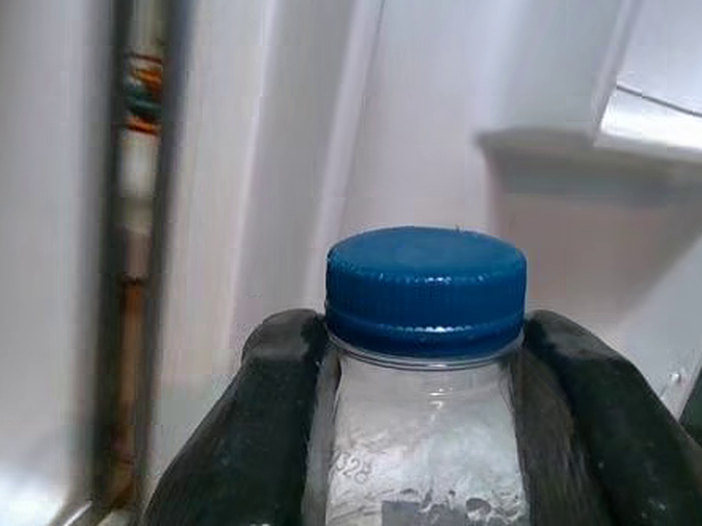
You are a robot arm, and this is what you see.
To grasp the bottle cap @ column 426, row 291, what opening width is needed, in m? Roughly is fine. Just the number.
0.03
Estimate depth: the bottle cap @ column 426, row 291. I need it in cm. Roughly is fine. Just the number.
8
